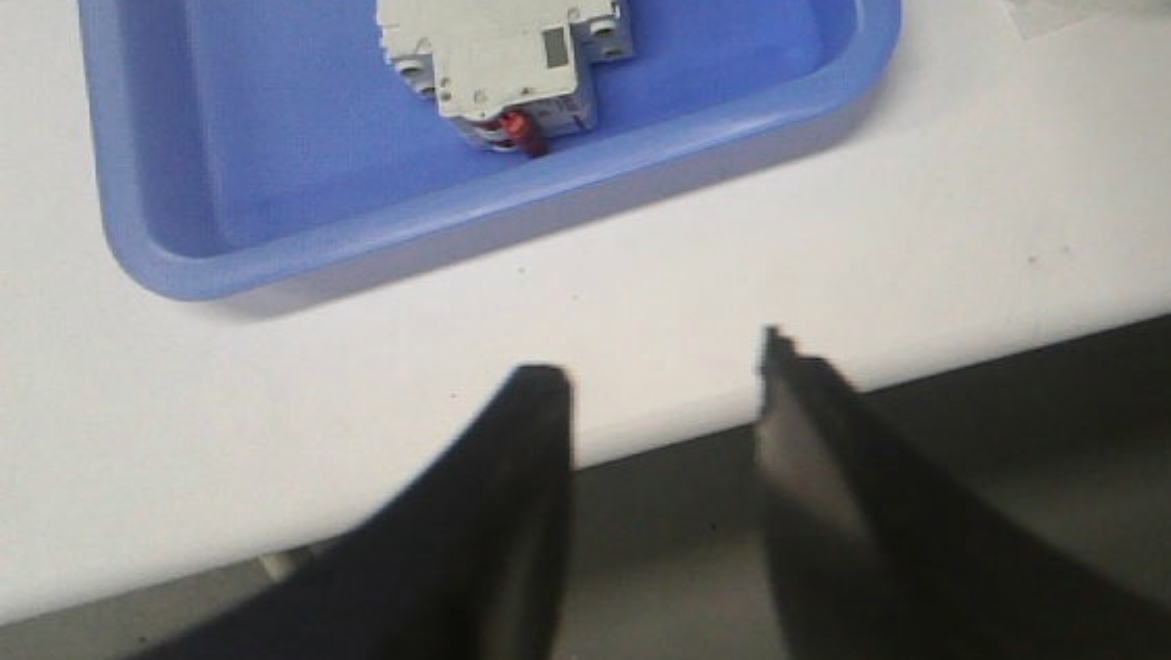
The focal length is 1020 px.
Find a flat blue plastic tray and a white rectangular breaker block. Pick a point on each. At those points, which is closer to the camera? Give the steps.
Flat blue plastic tray: at (248, 30), depth ≈ 36.4 cm
White rectangular breaker block: at (500, 30), depth ≈ 31.3 cm
Depths: 31.3 < 36.4
Answer: white rectangular breaker block
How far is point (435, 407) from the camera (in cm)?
32.5
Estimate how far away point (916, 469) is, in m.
0.085
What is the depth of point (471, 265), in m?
0.334
